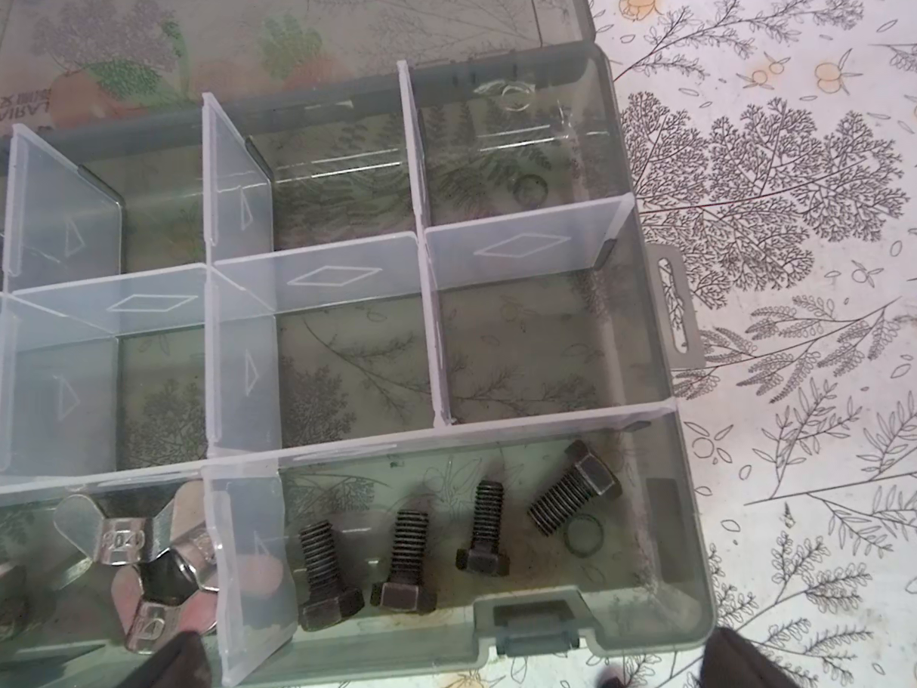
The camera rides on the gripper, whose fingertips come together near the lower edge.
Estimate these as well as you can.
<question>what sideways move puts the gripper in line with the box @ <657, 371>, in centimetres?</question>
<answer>6.9 centimetres to the right</answer>
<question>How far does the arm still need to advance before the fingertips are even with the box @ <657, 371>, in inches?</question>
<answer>about 3.5 inches</answer>
